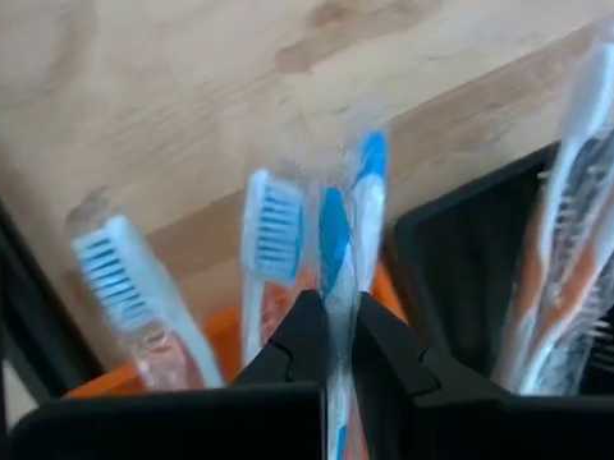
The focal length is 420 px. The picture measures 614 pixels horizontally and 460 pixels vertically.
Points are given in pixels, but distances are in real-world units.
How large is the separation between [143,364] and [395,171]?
14.0cm

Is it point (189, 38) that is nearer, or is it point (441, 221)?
point (189, 38)

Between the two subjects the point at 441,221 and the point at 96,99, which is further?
the point at 441,221

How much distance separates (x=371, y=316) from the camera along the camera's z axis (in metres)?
0.088

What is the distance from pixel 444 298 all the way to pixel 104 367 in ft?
0.545

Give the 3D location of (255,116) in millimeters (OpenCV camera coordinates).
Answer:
(-23, -51, 185)

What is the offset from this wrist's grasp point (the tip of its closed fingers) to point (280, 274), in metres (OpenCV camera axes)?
(-0.015, -0.008, 0.008)

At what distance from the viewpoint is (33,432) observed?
0.117ft

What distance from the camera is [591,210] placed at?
0.152 m

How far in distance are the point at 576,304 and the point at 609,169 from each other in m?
0.052

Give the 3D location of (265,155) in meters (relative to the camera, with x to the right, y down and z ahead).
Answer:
(-0.019, -0.034, 0.188)

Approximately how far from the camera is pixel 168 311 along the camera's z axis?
0.116 meters

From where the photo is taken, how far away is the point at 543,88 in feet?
0.702

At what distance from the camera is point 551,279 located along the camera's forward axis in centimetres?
16.6

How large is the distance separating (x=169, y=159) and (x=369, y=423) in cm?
14.1

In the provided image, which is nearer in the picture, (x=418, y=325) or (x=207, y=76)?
(x=418, y=325)

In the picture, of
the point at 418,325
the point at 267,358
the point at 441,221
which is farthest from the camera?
the point at 441,221

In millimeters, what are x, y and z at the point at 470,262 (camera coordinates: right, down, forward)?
(84, 17, 214)

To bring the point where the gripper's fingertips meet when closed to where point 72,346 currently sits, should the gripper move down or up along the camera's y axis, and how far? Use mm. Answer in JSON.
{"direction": "down", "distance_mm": 28}

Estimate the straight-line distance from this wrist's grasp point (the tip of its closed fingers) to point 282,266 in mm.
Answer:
20

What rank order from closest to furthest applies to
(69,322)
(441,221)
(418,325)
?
(418,325) → (69,322) → (441,221)

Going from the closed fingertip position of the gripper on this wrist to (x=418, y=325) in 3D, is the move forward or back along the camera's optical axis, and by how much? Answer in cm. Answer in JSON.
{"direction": "forward", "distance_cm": 4.2}

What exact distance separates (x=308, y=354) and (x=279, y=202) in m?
0.054

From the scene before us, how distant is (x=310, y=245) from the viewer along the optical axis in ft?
0.383

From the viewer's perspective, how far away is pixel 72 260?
0.573ft

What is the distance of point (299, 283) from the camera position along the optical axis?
0.118 m
